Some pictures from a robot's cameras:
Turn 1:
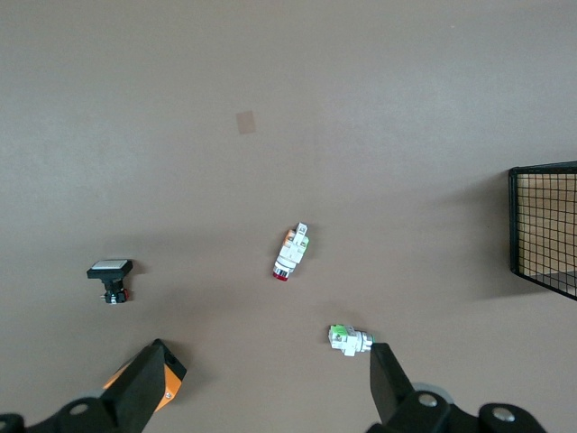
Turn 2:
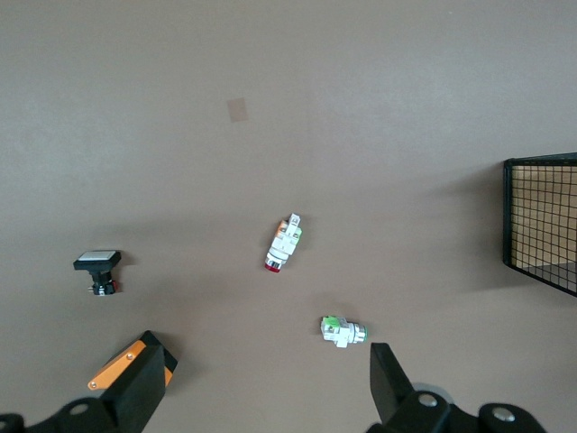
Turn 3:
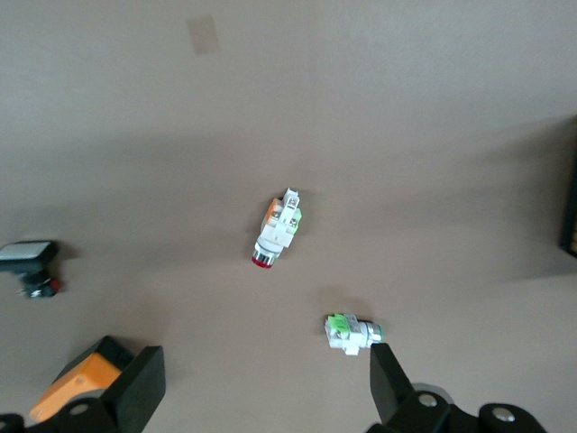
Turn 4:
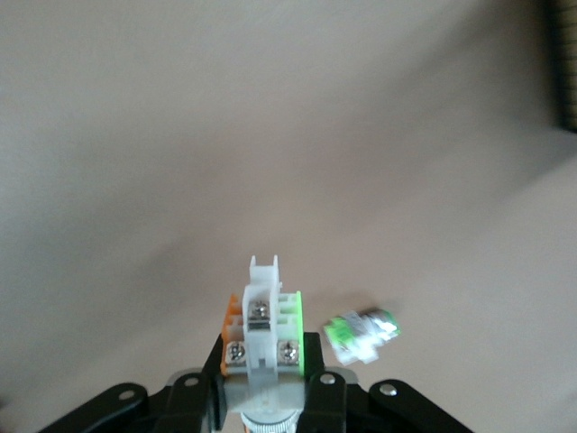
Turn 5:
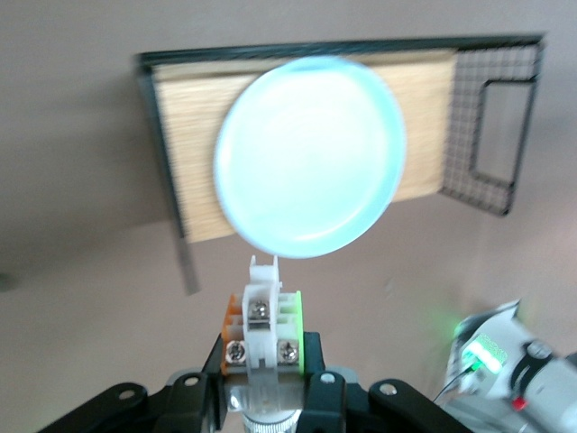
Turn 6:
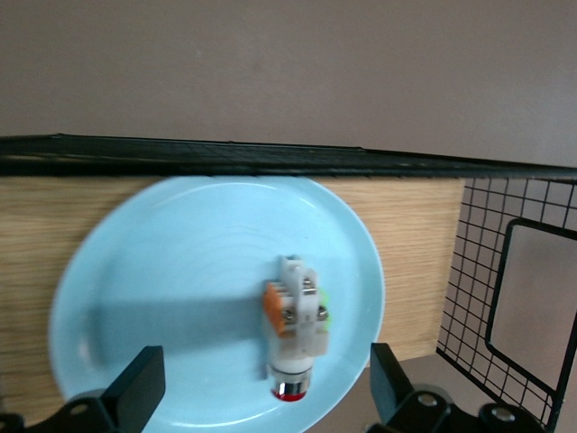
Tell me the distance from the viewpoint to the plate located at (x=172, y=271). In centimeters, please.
20.0 cm
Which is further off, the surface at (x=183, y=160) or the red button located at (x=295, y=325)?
The red button located at (x=295, y=325)
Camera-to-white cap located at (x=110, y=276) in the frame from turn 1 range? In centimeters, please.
47.1 cm
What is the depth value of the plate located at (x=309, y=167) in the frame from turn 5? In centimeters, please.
34.3 cm
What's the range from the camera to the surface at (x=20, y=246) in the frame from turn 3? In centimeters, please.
35.0 cm
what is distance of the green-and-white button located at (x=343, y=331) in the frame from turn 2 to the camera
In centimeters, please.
48.8 cm
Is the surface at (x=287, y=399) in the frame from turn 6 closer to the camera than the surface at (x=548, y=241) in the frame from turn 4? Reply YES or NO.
YES
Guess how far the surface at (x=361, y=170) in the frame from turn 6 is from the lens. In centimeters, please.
19.5 cm
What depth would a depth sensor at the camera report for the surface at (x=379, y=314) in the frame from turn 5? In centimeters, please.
69.5 cm
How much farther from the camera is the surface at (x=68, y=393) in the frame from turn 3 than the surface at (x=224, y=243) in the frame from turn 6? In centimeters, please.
14.4 cm
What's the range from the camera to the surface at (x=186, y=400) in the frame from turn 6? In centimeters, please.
21.9 cm
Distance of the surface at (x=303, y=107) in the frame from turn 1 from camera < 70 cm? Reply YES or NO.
YES
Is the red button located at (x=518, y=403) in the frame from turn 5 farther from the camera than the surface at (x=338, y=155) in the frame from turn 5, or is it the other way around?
The red button located at (x=518, y=403) in the frame from turn 5
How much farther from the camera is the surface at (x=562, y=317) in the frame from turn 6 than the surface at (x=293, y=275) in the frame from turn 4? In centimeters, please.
28.7 cm
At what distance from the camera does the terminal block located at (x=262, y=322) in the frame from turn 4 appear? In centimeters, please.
12.5 cm
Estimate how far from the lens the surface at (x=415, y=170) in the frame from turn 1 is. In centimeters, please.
49.3 cm
